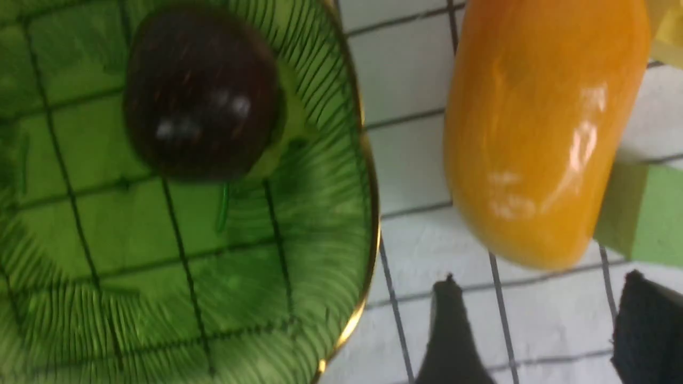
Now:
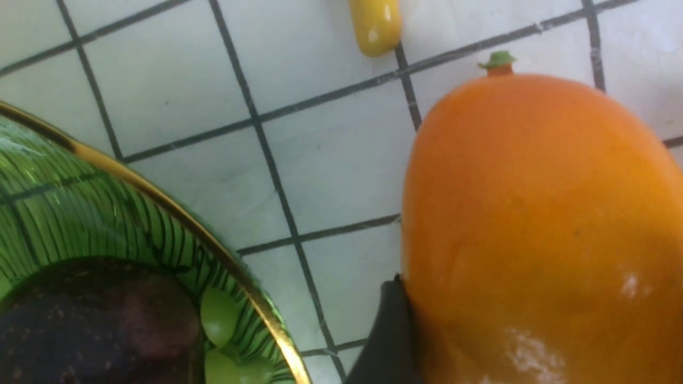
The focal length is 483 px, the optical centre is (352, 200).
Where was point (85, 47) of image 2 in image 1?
out of view
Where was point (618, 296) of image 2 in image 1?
out of view
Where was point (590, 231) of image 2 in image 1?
out of view
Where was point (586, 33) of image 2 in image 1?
out of view
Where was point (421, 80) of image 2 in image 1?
out of view
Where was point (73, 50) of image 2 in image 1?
out of view
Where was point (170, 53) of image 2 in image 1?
out of view
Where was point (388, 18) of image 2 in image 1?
out of view
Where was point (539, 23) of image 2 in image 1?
out of view
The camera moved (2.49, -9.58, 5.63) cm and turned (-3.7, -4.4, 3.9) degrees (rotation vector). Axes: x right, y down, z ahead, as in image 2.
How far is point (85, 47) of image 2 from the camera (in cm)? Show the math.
Match in image 1: out of view, so can't triangulate
Depth by eye ≈ 15.7 cm
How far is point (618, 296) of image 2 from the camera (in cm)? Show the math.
Match in image 1: out of view, so can't triangulate
Depth by eye ≈ 8.0 cm
